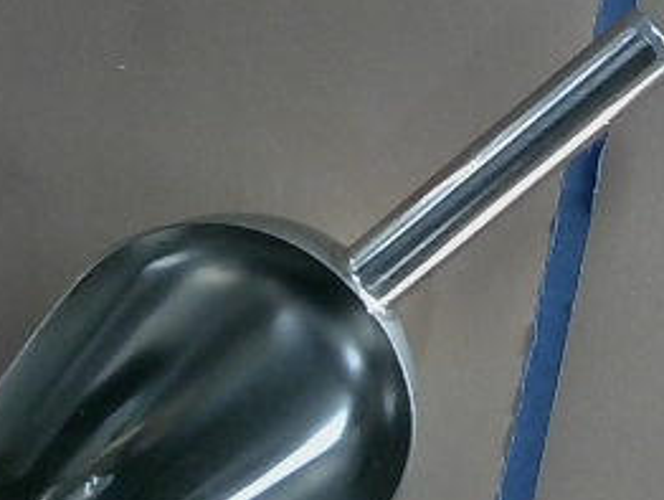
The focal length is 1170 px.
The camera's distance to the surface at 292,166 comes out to 33 cm.
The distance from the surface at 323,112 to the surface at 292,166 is 2 cm.
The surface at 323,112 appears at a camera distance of 33 cm.
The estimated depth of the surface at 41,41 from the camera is 34 cm.
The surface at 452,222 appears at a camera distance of 28 cm.
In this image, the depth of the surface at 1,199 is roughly 34 cm.
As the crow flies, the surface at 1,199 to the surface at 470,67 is 14 cm.
